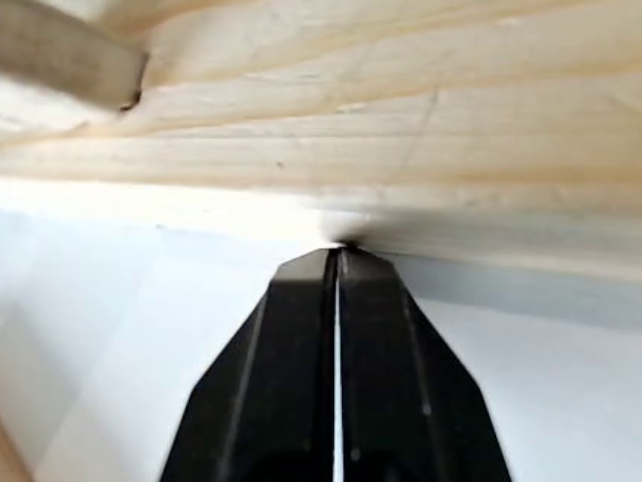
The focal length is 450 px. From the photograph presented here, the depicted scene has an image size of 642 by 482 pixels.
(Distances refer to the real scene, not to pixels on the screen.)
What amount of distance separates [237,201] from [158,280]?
2.49 inches

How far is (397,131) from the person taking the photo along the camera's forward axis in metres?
0.073

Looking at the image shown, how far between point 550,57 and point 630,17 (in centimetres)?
1.2

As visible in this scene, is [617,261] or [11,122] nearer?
[617,261]

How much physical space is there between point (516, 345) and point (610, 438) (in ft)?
0.068

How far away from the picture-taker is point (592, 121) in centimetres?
6.1

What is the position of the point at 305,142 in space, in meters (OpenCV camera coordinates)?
(-0.003, -0.017, 0.079)

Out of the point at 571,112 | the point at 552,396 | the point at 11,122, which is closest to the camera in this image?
the point at 571,112

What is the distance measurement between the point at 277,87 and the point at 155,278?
0.263ft

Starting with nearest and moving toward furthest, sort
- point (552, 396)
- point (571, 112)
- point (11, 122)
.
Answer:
point (571, 112)
point (552, 396)
point (11, 122)

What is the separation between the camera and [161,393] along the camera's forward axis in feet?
0.421

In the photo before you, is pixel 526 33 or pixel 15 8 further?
pixel 15 8

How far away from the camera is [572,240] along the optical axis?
0.070m

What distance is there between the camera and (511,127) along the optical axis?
2.53 inches

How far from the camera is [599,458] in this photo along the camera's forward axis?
0.257ft

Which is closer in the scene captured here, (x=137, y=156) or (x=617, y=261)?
(x=617, y=261)

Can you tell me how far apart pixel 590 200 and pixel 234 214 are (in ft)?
0.223

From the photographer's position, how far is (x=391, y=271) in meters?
0.077

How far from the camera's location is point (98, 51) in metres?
0.100

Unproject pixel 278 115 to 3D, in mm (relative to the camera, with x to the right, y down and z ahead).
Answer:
(-8, -23, 83)

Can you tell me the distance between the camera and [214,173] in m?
0.087

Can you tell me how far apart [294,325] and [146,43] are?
0.262ft

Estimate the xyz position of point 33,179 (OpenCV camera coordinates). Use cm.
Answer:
(-7.9, -1.7, 12.6)
